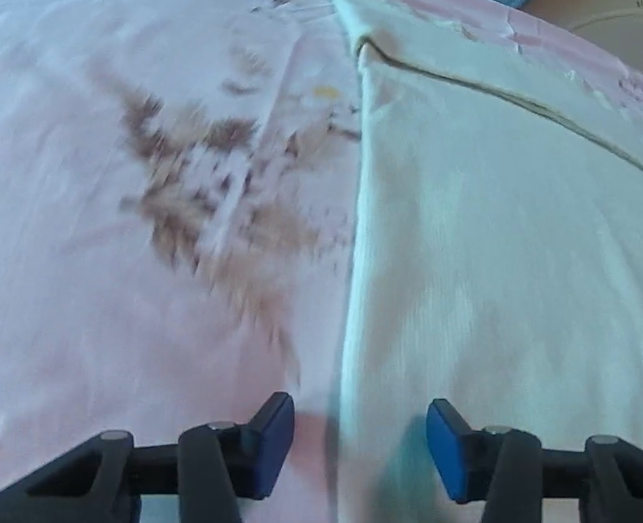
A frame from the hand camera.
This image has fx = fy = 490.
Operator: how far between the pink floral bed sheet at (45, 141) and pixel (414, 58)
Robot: 0.253 m
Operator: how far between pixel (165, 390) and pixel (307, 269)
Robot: 0.067 m
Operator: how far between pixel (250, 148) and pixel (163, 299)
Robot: 0.088 m
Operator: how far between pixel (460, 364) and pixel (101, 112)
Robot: 0.186 m
